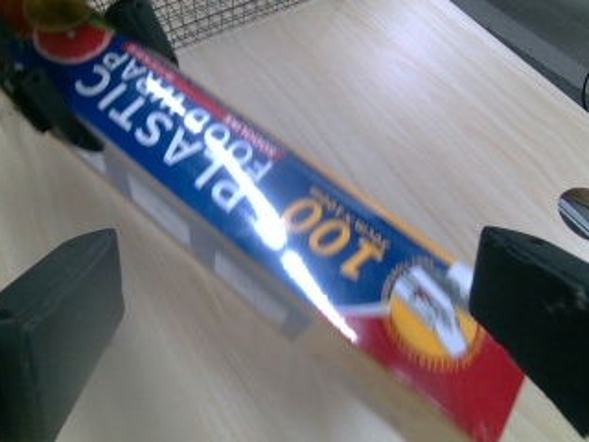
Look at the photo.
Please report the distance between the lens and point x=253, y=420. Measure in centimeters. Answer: about 23.5 centimeters
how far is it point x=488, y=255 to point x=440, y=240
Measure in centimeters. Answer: about 21.9 centimeters
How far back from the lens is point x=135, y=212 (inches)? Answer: about 11.5 inches
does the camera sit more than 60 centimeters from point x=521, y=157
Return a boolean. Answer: false
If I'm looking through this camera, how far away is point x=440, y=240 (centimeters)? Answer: about 30.3 centimeters
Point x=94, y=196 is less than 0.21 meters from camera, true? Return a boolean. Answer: false
